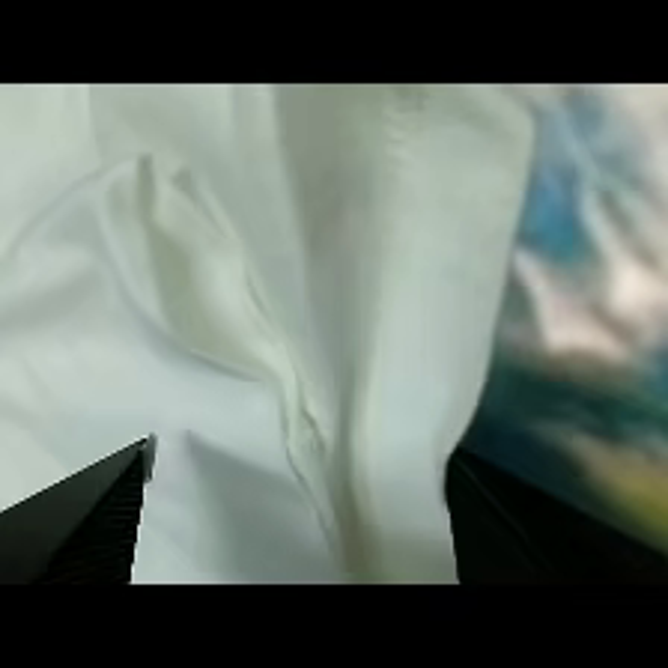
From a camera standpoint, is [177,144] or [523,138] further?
[177,144]

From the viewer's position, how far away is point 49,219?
10.39 inches

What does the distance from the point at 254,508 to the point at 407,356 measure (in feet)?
0.266

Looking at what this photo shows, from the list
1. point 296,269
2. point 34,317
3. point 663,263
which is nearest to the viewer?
point 663,263

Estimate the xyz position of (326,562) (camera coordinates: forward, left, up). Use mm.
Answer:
(215, -11, -60)

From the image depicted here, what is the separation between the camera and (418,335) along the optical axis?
178 millimetres

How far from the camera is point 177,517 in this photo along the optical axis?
25.6cm

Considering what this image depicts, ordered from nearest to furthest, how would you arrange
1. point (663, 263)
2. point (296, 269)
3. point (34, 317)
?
point (663, 263)
point (296, 269)
point (34, 317)

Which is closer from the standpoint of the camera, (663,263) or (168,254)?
(663,263)

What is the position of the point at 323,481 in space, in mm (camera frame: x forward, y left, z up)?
(207, -10, -34)

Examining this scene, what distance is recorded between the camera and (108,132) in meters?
0.232

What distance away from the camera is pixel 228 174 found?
0.205 meters

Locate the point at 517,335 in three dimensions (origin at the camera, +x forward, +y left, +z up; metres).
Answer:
(0.162, -0.054, 0.008)

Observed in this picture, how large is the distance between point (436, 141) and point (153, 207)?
0.101 m

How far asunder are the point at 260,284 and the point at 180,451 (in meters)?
0.074

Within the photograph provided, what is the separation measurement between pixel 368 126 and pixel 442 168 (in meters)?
0.023

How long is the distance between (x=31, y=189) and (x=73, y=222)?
0.028 meters

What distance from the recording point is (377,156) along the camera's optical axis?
0.565 feet

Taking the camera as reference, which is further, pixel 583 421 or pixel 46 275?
pixel 46 275

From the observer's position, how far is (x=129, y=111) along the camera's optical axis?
0.734ft

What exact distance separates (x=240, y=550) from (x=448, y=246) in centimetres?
13.1

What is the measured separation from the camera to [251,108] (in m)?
0.193

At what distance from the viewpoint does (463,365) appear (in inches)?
6.79
